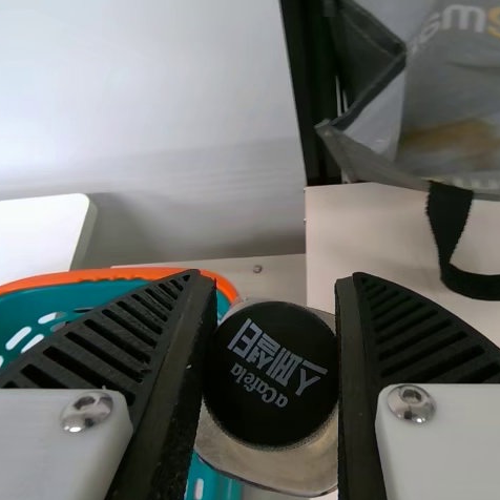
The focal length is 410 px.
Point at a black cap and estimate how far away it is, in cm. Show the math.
Pixel: (272, 361)
Edge pixels: (271, 301), (271, 445)
Span in pixels = 445 - 301 = 144 px
Actual span: about 3.7 cm
Depth = focal length * actual span / span in pixels = 410 * 3.7 / 144 = 10.5 cm
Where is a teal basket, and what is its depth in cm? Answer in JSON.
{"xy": [7, 325], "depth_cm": 38.9}
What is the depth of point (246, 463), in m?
0.113
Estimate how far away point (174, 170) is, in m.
0.689
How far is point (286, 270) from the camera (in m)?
0.580
